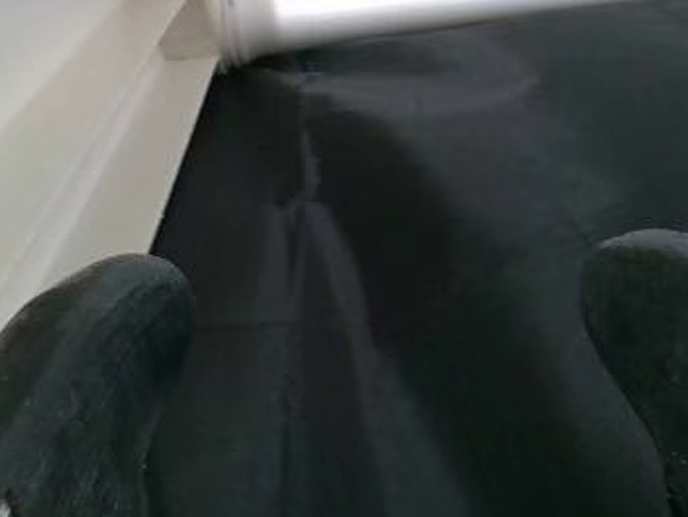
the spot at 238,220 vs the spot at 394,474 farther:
The spot at 238,220
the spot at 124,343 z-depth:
80 millimeters
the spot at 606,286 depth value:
99 millimeters
